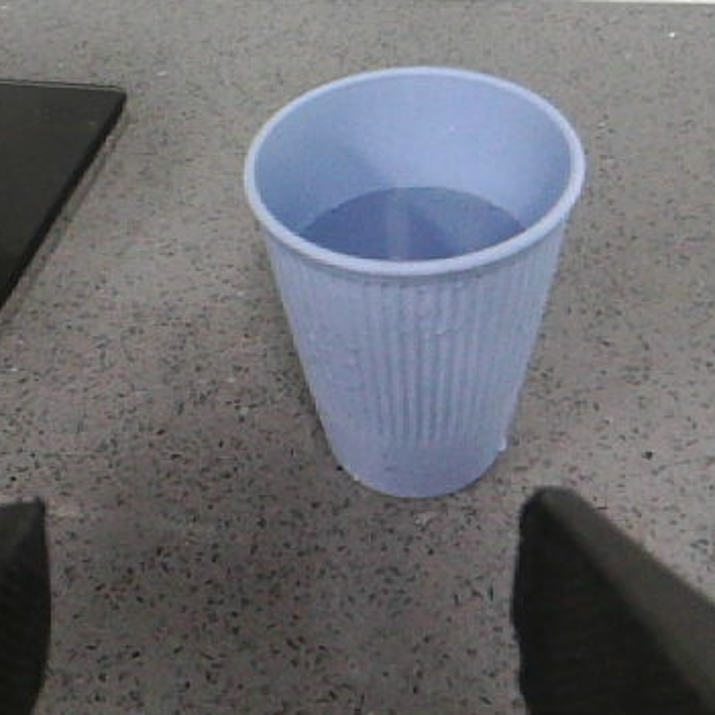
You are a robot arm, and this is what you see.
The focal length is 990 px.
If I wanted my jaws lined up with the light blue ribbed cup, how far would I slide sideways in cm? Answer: 3.0 to the right
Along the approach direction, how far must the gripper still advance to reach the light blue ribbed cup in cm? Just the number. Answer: 11.7
